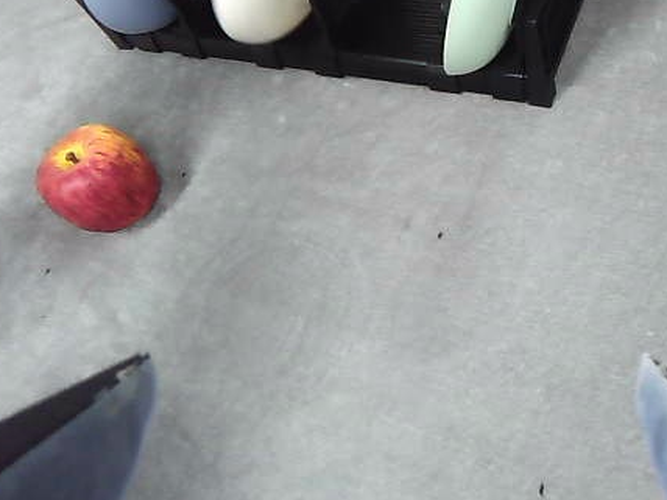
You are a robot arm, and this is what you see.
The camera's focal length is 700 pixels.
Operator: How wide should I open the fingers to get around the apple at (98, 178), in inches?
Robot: 3.0 inches
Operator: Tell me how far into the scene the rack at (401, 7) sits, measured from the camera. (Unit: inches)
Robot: 21.4 inches
